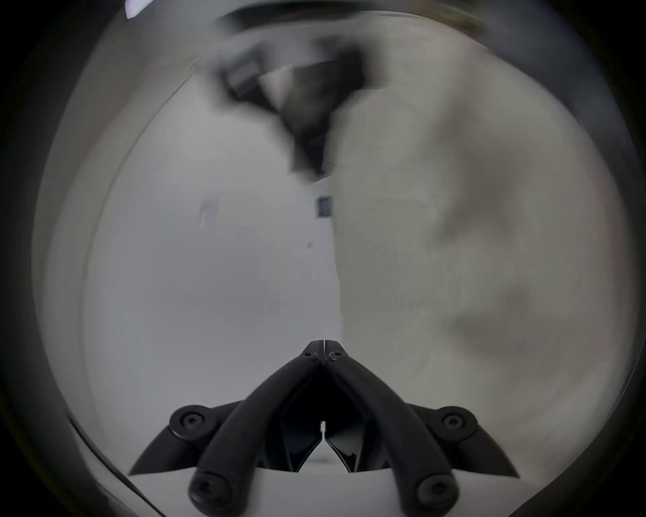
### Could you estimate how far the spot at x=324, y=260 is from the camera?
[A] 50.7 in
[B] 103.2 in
[A]

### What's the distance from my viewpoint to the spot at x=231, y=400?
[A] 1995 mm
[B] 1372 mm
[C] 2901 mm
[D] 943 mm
[D]

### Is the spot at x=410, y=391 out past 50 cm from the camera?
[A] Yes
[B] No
[B]

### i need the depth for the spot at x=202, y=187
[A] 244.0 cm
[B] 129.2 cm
[B]

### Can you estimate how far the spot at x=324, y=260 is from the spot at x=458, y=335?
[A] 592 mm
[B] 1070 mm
[B]

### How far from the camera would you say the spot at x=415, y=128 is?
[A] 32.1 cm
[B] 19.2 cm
[A]

